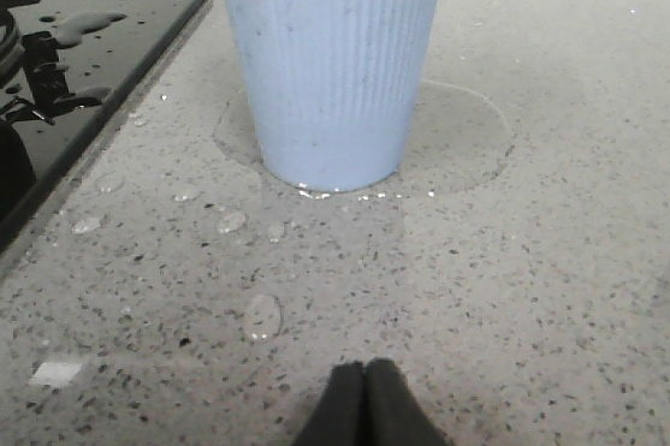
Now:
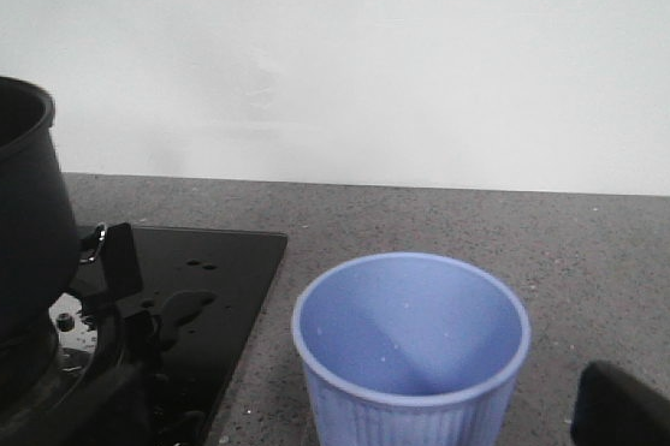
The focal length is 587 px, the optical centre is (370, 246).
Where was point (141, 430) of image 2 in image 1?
on the gripper
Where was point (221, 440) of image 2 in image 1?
[132, 115]
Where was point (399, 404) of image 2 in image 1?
out of view
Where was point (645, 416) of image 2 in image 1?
on the gripper
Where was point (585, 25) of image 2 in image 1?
out of view
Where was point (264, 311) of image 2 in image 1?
[182, 34]
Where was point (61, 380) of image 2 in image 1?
out of view
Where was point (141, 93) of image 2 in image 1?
out of view
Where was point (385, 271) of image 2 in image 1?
out of view
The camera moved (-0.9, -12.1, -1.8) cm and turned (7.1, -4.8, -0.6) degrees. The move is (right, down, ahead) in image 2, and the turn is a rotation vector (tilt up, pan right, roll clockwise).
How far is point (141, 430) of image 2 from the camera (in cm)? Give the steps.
Same point in image 1: it moves with the camera, so can't triangulate
Depth ≈ 9.4 cm
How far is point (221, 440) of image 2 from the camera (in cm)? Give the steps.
Same point in image 1: (132, 115)
Lens distortion: small
Without the rotation = (132, 115) rotated by (-7.1, 4.8, 0.6) degrees = (192, 190)
Disparity in y = 190 − 440 = -250 px
Pixels from centre = 190 − 246 = -56 px
Depth = (focal length × move down − pixels from centre × move ahead) / disparity = (587 × (-12.1) − (-56) × (-1.8)) / (-250) = (-7102.7 − 100.8) / (-250) = -7203.5 / (-250) = 28.8 cm
